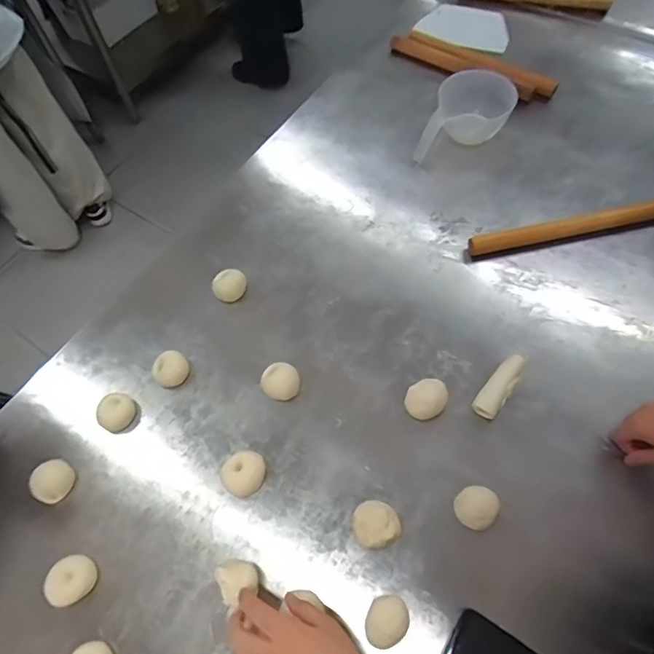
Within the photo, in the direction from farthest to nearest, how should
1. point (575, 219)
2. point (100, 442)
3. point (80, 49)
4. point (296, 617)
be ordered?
point (80, 49) > point (575, 219) > point (100, 442) > point (296, 617)

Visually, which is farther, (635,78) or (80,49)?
(80,49)

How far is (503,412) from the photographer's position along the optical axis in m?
0.604

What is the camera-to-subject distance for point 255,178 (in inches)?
35.87

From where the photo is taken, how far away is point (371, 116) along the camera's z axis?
864mm

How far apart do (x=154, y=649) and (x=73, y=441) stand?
10.59 inches

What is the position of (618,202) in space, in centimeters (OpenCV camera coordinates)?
(44.5, -18.9, 74.4)

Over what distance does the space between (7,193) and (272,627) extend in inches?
60.05

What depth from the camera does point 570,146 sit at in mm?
798

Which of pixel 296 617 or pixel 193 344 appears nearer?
pixel 296 617

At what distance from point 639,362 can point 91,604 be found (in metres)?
0.740

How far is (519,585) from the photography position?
540mm

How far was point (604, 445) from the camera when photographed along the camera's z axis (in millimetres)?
584

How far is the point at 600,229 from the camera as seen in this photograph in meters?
0.699

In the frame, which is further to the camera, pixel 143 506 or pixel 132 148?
pixel 132 148

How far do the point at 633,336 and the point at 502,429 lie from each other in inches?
9.21

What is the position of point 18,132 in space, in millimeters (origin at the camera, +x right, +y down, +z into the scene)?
(-865, -544, 1369)

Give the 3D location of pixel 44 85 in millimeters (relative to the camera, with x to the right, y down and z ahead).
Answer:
(-800, -682, 1380)

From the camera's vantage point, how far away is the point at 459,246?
0.733 meters

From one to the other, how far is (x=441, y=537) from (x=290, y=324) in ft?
1.098

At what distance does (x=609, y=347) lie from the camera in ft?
2.172

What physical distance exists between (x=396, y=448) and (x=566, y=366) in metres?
0.267

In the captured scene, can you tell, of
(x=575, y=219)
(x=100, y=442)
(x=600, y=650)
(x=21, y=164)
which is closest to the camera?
(x=600, y=650)
